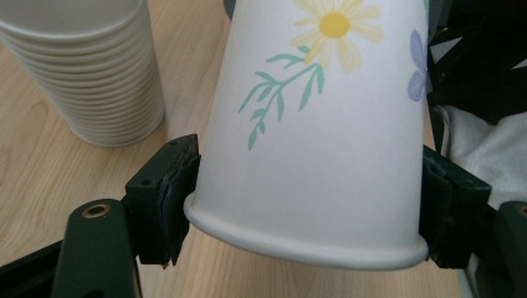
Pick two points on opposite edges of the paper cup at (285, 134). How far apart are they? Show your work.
Actual span ~ 5.8 cm
Endpoints: (208, 134), (421, 134)
Span in pixels = 421 - 208 = 213 px
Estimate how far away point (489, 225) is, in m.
0.069
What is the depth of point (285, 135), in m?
0.064
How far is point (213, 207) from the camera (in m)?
0.071
